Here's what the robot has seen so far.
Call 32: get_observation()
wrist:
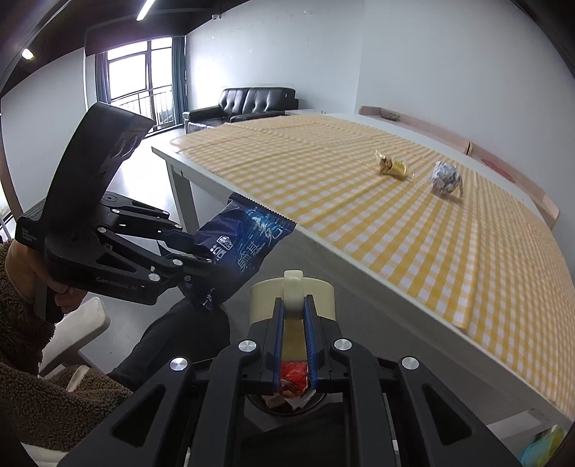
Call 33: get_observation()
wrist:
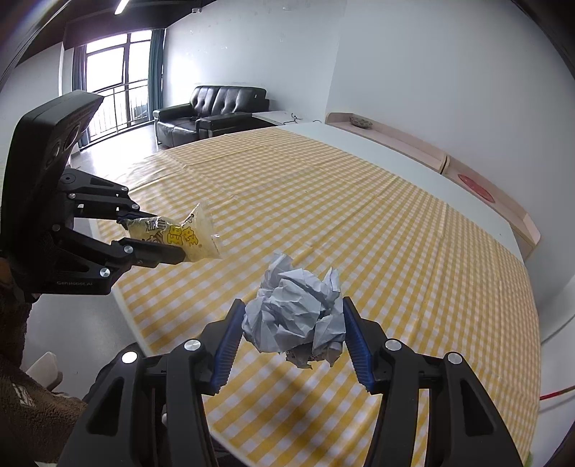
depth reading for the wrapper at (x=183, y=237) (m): 0.172
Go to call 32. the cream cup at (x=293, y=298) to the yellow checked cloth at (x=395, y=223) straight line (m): 0.202
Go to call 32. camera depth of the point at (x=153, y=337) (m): 0.329
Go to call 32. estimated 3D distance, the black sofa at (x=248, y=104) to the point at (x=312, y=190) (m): 2.869
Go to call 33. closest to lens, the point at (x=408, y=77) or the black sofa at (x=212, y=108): point at (x=408, y=77)
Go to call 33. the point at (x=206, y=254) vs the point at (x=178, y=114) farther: point at (x=178, y=114)
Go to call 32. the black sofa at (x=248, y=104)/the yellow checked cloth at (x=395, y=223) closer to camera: yellow checked cloth
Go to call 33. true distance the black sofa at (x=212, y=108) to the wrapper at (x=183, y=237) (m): 2.948
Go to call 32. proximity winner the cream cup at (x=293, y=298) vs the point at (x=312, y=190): cream cup at (x=293, y=298)
